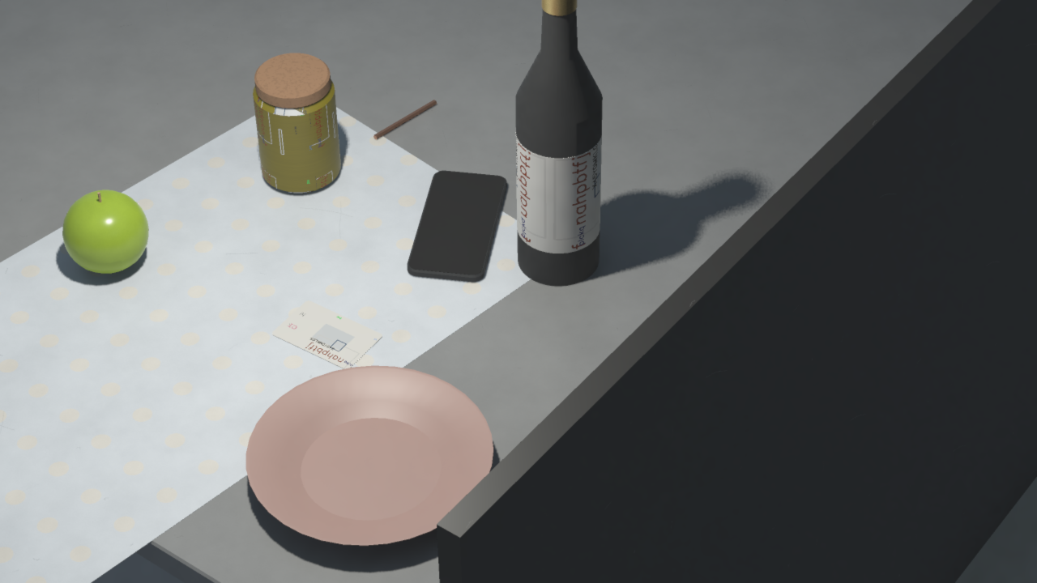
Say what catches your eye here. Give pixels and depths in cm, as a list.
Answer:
- jar (296, 123): 203.6 cm
- phone (457, 226): 204.9 cm

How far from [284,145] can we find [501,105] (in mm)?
255

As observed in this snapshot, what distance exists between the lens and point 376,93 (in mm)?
2218

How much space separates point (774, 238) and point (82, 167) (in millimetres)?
765

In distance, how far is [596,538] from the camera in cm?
165.3

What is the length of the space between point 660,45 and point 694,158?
0.622 ft

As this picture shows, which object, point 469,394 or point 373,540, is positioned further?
point 469,394

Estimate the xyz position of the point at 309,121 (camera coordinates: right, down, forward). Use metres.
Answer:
(-0.195, -0.159, 2.039)

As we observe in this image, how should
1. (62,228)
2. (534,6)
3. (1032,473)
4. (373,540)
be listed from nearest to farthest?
(373,540), (62,228), (534,6), (1032,473)

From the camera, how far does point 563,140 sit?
6.181 ft

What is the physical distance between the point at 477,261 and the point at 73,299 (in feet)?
1.217

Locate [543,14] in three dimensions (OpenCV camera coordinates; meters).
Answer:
(0.021, -0.233, 1.836)

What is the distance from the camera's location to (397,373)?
188.3 centimetres

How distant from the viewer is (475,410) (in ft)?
6.061

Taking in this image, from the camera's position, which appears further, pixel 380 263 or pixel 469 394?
pixel 380 263

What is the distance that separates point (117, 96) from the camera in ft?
7.277

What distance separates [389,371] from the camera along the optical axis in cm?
188.5

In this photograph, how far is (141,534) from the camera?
5.833ft
